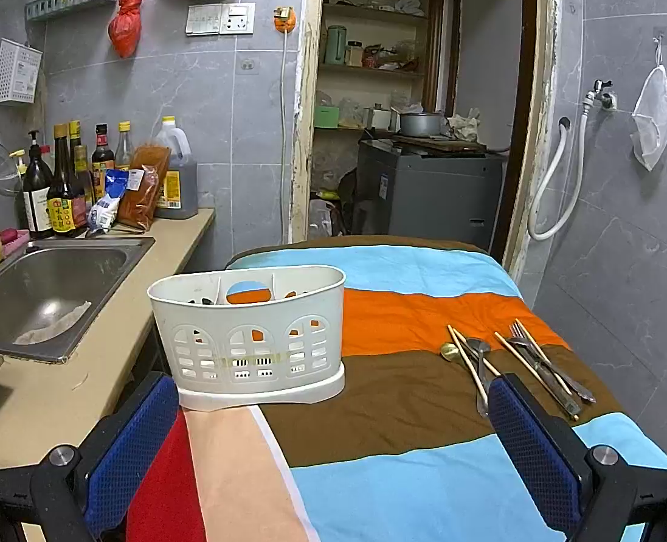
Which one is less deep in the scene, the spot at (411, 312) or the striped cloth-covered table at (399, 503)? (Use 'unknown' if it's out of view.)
The striped cloth-covered table at (399, 503)
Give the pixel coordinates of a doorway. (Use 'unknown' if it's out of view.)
(411, 89)
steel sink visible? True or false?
True
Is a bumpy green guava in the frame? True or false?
False
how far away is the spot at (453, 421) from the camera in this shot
0.344 m
